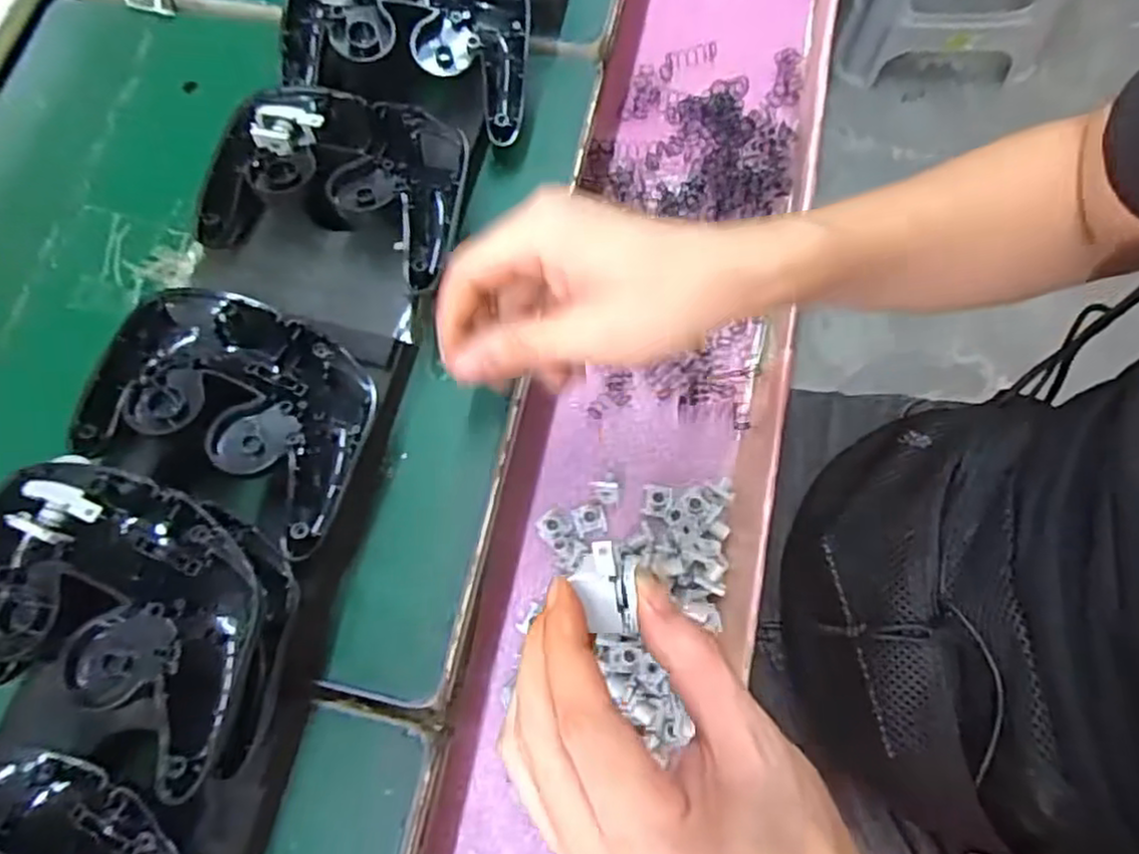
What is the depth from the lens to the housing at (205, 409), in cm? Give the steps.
Edge pixels: (107, 347), (355, 468)
True size across the view: about 13.9 cm
Size in pixels = sqrt((355 - 107)^2 + (468 - 347)^2) = 276 px
Focal length: about 700 px
Depth = focal length * true size / size in pixels = 700 * 13.9 / 276 = 35.3 cm
